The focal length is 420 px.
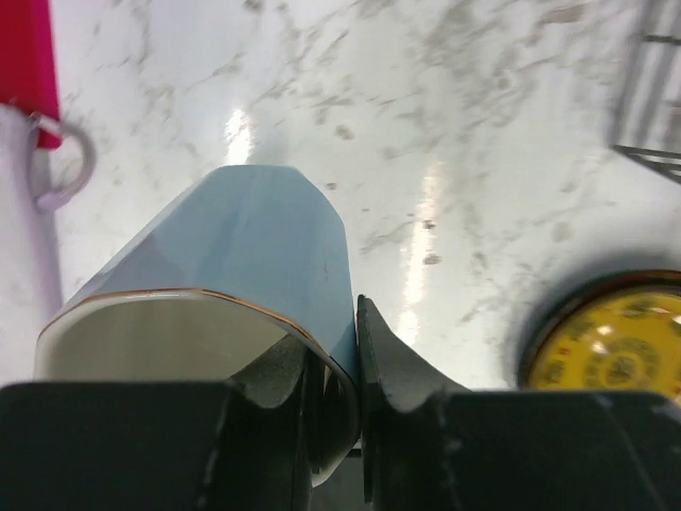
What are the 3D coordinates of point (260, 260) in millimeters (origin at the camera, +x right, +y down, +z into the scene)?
(-21, 1, 102)

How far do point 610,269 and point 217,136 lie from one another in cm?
28.7

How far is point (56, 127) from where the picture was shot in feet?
0.78

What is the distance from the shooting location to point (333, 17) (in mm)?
236

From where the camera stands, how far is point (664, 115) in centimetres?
26.7

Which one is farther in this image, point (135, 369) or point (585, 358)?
point (585, 358)

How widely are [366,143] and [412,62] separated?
0.176 ft

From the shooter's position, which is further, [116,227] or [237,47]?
[116,227]

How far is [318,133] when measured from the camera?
256 millimetres

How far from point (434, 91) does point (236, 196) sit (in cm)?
16.8

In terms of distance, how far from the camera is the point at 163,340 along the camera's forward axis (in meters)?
0.14

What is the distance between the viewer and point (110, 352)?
11.8 centimetres

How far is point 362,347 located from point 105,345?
73mm

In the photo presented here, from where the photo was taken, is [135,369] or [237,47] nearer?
[135,369]

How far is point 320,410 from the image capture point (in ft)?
0.35

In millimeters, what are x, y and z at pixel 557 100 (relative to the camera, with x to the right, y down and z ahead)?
(132, -98, 259)

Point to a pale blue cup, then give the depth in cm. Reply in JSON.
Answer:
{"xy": [255, 245], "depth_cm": 10.8}

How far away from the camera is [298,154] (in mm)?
259
